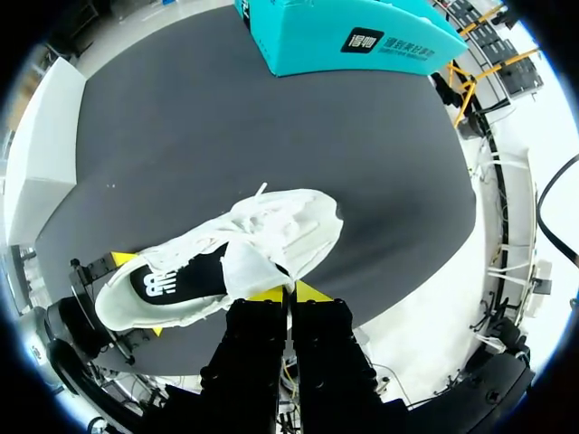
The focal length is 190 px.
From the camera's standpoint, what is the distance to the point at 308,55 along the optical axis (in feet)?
0.650

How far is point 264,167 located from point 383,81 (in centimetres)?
27.5

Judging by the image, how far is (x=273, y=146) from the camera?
234 mm

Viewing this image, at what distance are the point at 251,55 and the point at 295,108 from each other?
0.131m

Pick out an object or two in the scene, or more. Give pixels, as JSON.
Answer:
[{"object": "white tongue", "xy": [249, 266]}]

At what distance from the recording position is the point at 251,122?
23.0 centimetres

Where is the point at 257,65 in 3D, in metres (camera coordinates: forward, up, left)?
(0.229, 0.228, 0.052)

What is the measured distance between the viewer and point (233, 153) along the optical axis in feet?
0.744

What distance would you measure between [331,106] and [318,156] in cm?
8.6

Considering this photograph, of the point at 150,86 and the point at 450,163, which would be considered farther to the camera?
the point at 450,163

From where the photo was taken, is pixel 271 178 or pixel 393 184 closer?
pixel 271 178

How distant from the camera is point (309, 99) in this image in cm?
24.1

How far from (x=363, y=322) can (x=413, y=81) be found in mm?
482

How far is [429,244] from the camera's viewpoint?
0.277 m

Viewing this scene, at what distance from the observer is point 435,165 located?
27.8cm

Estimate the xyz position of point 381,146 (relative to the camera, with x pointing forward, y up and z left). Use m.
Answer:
(0.257, 0.101, -0.138)

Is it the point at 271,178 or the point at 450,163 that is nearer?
the point at 271,178

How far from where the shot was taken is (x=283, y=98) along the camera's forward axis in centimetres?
23.5
